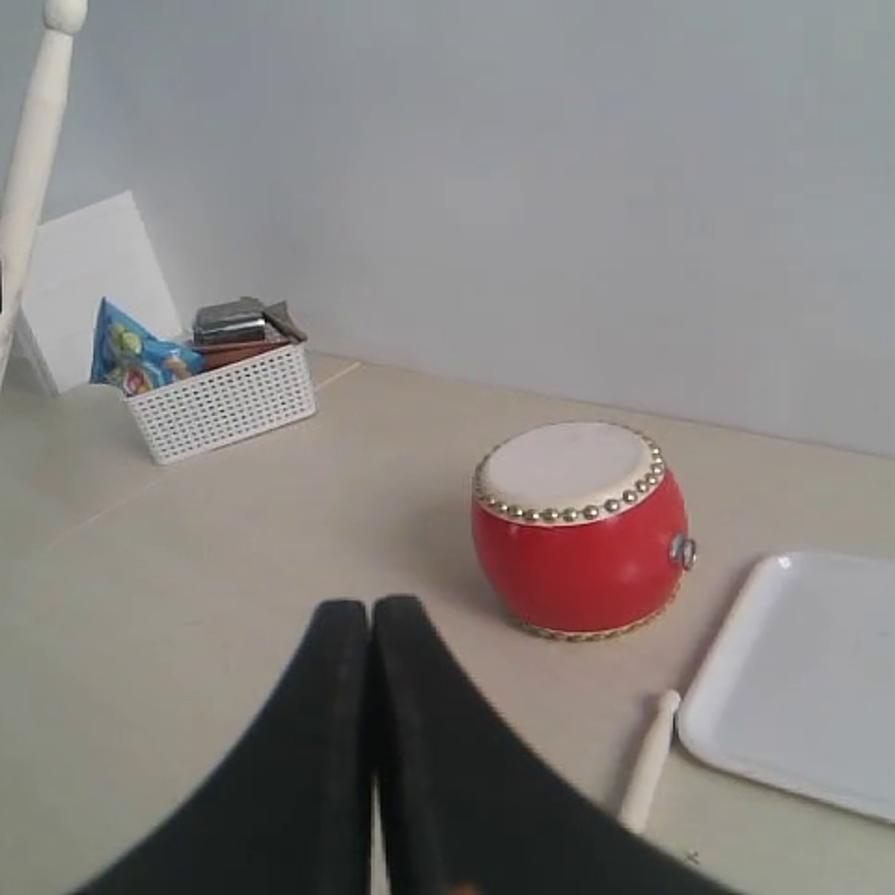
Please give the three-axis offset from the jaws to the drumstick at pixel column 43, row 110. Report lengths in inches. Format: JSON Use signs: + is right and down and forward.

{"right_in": -4.5, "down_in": -2.3, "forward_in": 10.4}

